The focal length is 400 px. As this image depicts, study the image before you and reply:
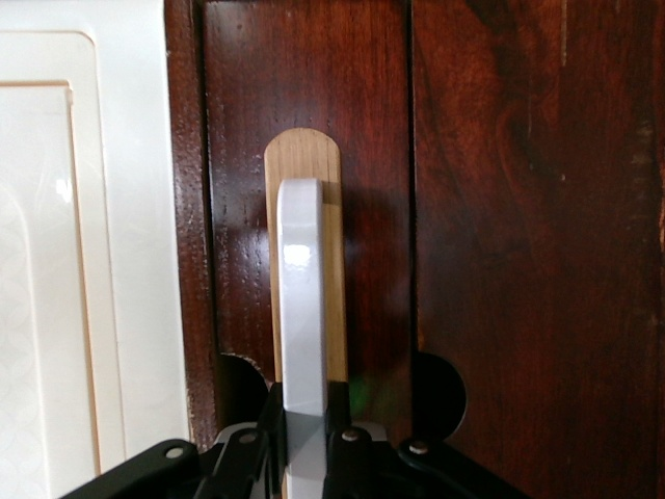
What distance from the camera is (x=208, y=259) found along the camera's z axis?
0.16 meters

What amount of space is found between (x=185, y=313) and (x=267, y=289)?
3.5 cm

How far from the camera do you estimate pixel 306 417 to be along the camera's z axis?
13.2 centimetres

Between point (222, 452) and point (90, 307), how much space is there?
0.10 m

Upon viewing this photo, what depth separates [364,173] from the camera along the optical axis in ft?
0.51

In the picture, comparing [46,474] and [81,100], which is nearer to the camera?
[81,100]

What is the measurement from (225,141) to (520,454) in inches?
6.86

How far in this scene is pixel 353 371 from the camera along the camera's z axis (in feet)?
0.54

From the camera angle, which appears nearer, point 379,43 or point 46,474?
point 379,43

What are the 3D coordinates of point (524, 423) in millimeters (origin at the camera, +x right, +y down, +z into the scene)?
(78, 69, 165)

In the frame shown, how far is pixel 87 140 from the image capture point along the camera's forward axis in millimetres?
159

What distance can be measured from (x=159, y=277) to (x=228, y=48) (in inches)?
3.68

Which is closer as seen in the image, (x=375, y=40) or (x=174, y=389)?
(x=375, y=40)

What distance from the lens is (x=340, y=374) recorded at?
15.4 cm

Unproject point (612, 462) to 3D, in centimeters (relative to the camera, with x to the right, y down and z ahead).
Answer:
(11.4, 8.5, 16.5)

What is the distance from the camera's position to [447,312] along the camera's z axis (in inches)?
6.29

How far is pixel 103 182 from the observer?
16.0 cm

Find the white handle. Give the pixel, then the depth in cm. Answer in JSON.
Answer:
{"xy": [301, 281], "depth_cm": 13.1}

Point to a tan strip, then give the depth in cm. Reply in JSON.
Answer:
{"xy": [334, 250], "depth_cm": 15.2}
